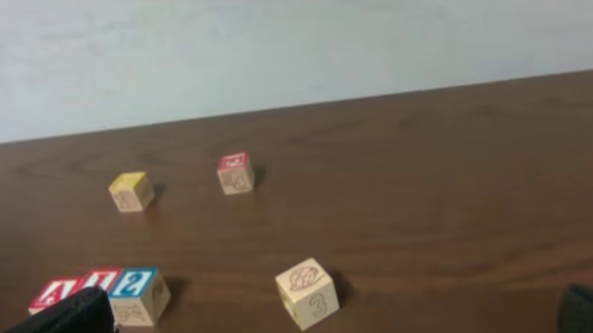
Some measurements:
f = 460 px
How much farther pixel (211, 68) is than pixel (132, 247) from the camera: 0.217 m.
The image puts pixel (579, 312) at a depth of 0.082 m.
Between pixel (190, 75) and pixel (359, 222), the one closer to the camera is pixel (359, 222).
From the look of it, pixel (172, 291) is 0.373 m from the camera.
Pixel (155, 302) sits 0.349 m from the camera.
